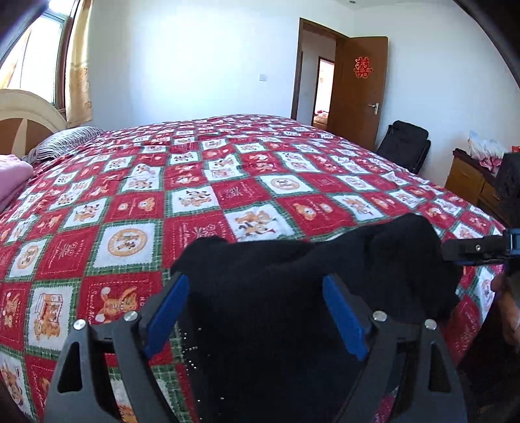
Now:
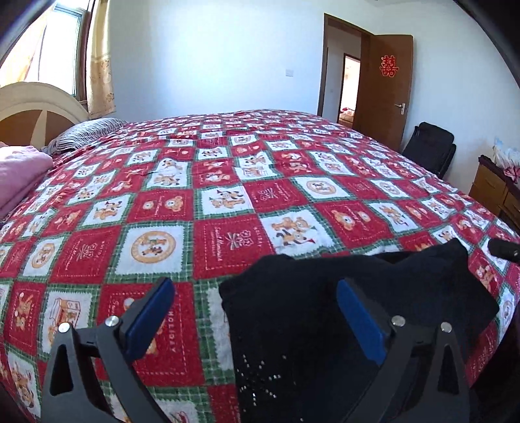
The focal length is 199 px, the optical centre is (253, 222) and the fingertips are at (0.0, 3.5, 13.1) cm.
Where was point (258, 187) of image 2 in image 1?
[224, 186]
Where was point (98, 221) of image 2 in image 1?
[78, 223]
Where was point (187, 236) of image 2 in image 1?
[157, 232]
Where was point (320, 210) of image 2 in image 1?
[282, 204]
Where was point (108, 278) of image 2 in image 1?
[87, 271]
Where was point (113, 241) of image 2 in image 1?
[92, 239]
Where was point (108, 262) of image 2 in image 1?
[87, 257]
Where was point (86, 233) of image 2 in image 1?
[67, 234]
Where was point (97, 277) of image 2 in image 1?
[77, 271]
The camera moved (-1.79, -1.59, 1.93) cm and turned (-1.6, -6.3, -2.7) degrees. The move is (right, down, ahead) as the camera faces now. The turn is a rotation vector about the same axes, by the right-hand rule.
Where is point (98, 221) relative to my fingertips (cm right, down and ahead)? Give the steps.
Same point in image 1: (78, 223)
Lens distortion: too large to triangulate
Depth: about 22.8 cm
Right of the camera: about -22.9 cm
Down from the camera: about -0.1 cm
From the fingertips = (right, down, depth) - fingertips = (-22.9, -0.1, 22.8) - (0.0, 3.5, 13.1) = (-22.9, -3.6, 9.7) cm
Is that point where the fingertips would close? no
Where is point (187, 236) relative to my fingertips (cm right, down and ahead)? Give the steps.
Same point in image 1: (157, 232)
Lens distortion: small
With the camera's turn undone = (157, 232) rotated by (1.6, 6.3, 2.7) degrees = (183, 222)
Shift in y = 222 - 236 = -14 px
Pixels from centre = 222 - 222 = 0 px
Depth = (focal length * move down - pixels from centre * move ahead) / shift = (199 * (-1.59) - 0 * 1.93) / (-14) = (-316.41 - 0) / (-14) = -316.41 / (-14) = 22.6 cm
Right of the camera: about -7.8 cm
Down from the camera: about 1.7 cm
From the fingertips = (right, down, depth) - fingertips = (-7.8, 1.7, 22.6) - (0.0, 3.5, 13.1) = (-7.8, -1.8, 9.5) cm
Is that point where the fingertips would close? no
